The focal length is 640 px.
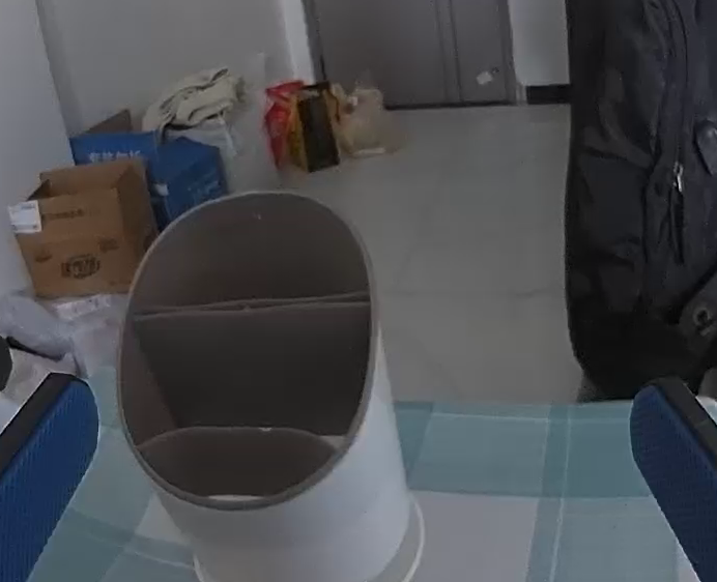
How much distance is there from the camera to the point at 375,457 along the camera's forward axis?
0.793 feet

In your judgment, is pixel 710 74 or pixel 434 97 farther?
pixel 434 97

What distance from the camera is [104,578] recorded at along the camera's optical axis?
305mm

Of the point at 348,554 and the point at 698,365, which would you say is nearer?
the point at 348,554

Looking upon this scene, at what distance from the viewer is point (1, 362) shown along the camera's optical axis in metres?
0.16

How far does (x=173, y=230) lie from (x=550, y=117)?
2.19 m

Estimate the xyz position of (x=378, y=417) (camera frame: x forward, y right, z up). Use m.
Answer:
(0.239, 0.007, -0.048)

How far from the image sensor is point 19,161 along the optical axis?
1219 millimetres

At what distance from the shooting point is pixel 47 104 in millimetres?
1279

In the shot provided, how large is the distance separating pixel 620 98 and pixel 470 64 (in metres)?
2.19

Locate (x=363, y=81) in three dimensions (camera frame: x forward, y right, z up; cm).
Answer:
(261.6, 1.9, 88.8)

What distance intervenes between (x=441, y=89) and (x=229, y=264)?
7.973ft

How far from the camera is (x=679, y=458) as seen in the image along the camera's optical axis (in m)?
0.09

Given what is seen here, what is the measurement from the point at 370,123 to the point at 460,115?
49.4 cm

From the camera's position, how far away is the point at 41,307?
1179mm

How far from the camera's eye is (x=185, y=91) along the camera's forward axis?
4.963 feet

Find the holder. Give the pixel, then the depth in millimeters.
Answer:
[268, 407], 280 millimeters

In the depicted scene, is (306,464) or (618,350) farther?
(618,350)
